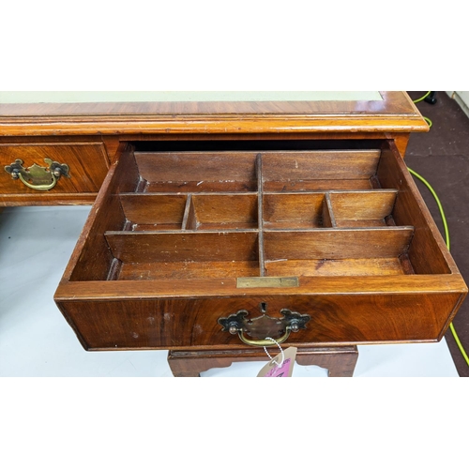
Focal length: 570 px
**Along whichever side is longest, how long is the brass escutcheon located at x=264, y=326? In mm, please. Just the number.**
84

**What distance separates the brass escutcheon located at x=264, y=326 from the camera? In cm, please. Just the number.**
55.7

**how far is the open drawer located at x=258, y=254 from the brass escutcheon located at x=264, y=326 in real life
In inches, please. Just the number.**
3.5

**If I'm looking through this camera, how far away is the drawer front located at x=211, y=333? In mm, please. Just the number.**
562

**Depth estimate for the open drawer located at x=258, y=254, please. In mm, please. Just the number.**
615

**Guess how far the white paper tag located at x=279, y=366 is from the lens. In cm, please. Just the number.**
56.2

